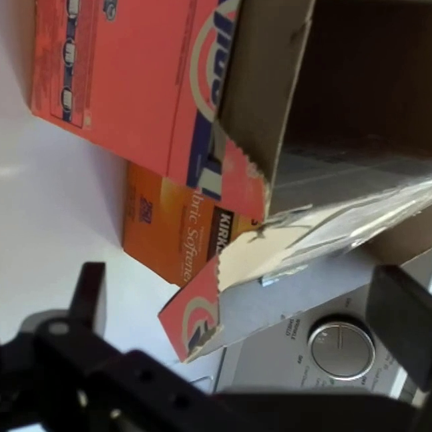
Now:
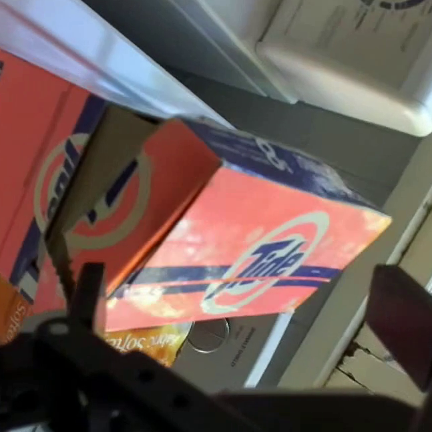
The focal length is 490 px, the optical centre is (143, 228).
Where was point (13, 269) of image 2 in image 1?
[188, 170]
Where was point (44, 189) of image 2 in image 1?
[201, 76]
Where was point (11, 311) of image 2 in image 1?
[179, 235]
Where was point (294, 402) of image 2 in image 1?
on the gripper
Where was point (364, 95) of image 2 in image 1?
out of view
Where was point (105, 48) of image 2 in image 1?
out of view
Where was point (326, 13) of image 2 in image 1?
out of view
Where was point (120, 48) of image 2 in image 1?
out of view
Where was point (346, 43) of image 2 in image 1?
out of view
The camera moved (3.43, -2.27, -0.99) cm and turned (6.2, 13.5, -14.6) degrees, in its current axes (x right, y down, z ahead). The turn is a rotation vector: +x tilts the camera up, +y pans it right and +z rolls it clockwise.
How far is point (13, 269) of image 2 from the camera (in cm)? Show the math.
Same point in image 1: (188, 170)
Lens distortion: small
With the camera's turn undone = (188, 170) rotated by (-6.2, -13.5, 14.6) degrees = (80, 221)
Disparity in x = 80 - 13 = 67 px
Pixels from centre = 80 - 143 = -63 px
Depth = (focal length · move right - pixels from centre · move ahead) / disparity = (490 · 3.43 - (-63) · (-0.99)) / 67 = (1680.7 - 62.37) / 67 = 1618.33 / 67 = 24.2 cm
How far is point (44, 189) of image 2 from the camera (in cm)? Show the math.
Same point in image 1: (201, 76)
Lens distortion: small
With the camera's turn undone = (201, 76) rotated by (-6.2, -13.5, 14.6) degrees = (115, 137)
Disparity in x = 115 - 44 = 71 px
Pixels from centre = 115 - 143 = -28 px
Depth = (focal length · move right - pixels from centre · move ahead) / disparity = (490 · 3.43 - (-28) · (-0.99)) / 71 = (1680.7 - 27.72) / 71 = 1652.98 / 71 = 23.3 cm
